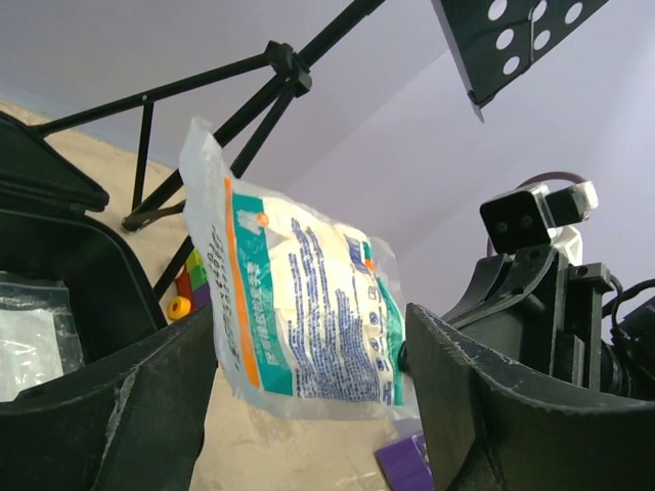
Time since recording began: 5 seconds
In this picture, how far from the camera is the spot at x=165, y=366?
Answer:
0.100 m.
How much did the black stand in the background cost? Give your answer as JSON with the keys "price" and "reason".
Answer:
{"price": null, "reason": "The photo can't show what the stand cost."}
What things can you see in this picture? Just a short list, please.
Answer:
Printed packet, black gripper, music stand, black container, colourful blocks
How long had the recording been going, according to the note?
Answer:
5 seconds
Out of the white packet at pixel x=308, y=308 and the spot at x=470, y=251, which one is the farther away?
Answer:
The spot at x=470, y=251.
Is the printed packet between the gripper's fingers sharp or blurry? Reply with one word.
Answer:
Blurry
